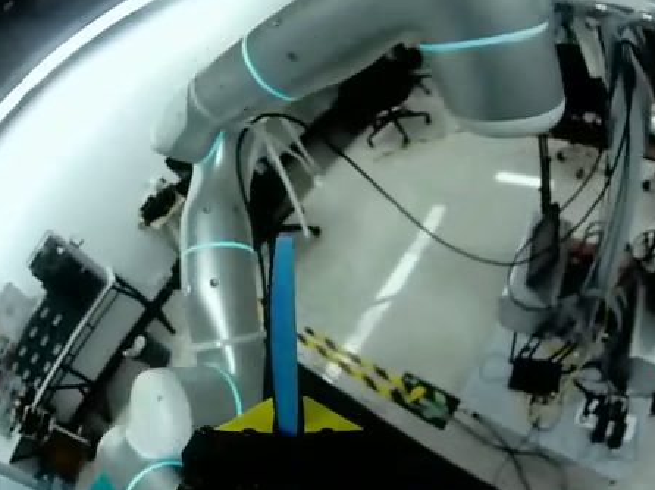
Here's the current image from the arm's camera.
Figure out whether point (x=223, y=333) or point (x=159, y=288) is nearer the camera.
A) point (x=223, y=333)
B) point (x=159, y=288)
A

